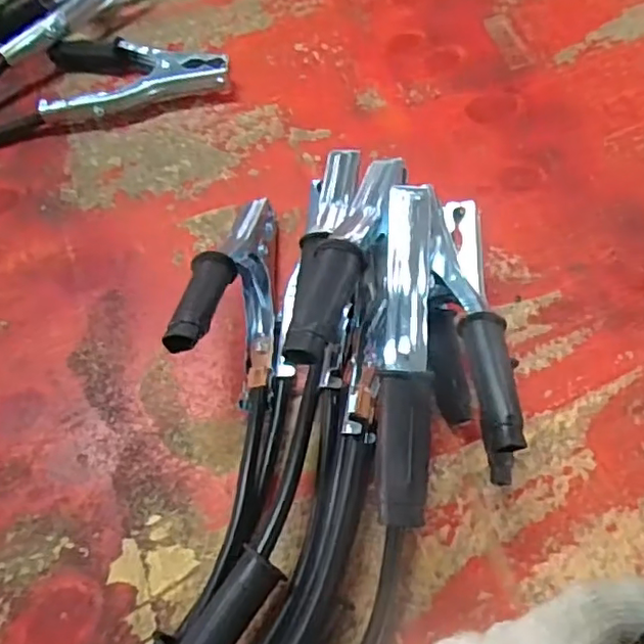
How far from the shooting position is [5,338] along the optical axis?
1.243 feet

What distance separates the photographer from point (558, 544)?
1.010 feet

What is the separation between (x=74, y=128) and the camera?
464mm

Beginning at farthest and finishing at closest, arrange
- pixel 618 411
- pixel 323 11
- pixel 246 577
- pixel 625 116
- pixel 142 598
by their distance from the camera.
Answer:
pixel 323 11, pixel 625 116, pixel 618 411, pixel 142 598, pixel 246 577

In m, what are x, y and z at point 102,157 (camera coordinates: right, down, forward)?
(-0.158, -0.119, 0.445)

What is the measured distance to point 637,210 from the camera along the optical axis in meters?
0.402

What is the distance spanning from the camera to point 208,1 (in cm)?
52.2

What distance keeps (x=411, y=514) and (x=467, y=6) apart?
0.438 meters

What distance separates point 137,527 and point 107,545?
0.017 metres

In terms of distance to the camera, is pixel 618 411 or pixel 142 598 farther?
pixel 618 411

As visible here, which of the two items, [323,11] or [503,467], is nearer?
[503,467]

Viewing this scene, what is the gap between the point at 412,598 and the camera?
30.0 cm

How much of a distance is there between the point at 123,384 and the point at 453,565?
20.8cm

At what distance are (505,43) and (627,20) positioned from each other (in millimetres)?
101

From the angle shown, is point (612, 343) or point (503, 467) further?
point (612, 343)

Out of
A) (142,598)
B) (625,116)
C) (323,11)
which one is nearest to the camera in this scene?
(142,598)

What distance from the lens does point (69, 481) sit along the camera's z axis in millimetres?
335

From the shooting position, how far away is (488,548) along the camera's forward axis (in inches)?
12.13

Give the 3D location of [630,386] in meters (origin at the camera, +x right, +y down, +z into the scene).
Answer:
(0.172, 0.036, 0.345)

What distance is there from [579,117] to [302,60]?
21.2 centimetres

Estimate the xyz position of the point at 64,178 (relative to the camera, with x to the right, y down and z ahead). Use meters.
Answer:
(-0.184, -0.103, 0.440)

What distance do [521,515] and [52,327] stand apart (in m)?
0.293

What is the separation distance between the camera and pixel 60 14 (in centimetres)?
48.3
